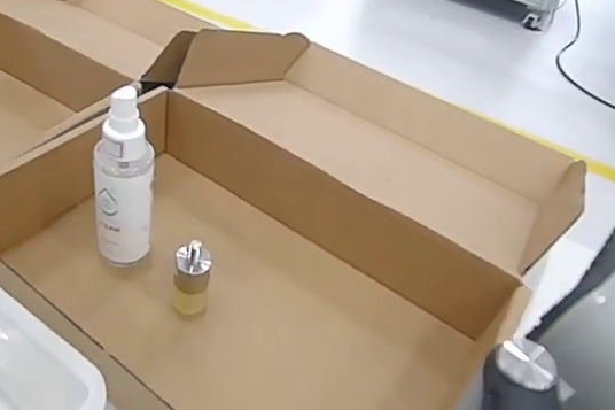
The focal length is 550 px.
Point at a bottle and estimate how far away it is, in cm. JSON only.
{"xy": [124, 185], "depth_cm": 36.0}
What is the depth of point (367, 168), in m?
0.48
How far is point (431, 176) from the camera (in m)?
0.52
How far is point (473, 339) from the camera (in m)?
0.40
